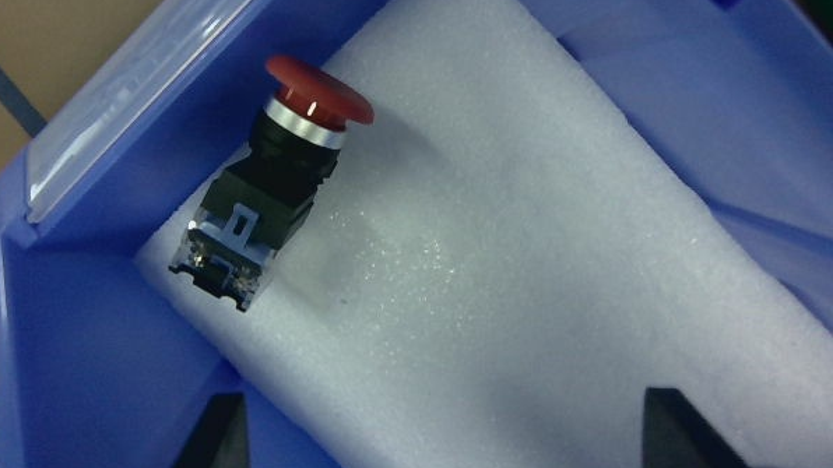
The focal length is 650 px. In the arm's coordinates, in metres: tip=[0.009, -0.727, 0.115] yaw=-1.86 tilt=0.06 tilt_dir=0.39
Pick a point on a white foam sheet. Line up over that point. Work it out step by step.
White foam sheet: at (527, 257)
Going straight down, the gripper lands at: (433, 315)
Gap right in the image ≈ 0.035 m
Gap up in the image ≈ 0.021 m
Image right, in the arm's axes = (cos(yaw), sin(yaw)) = (cos(-1.86), sin(-1.86)) = (-0.285, -0.958)
Image up, in the arm's axes = (-sin(yaw), cos(yaw)) = (0.958, -0.285)
Move = gap right · image right + gap up · image up = 0.035 · (-0.285, -0.958) + 0.021 · (0.958, -0.285) = (0.010, -0.040) m
Goal = tip + move = (0.009, -0.727) + (0.010, -0.040) = (0.019, -0.767) m
Distance to move = √(0.010² + (-0.040)²) = 0.041 m
Lined up before moving (within 0.02 m)? 0.041 ≥ 0.02, so no
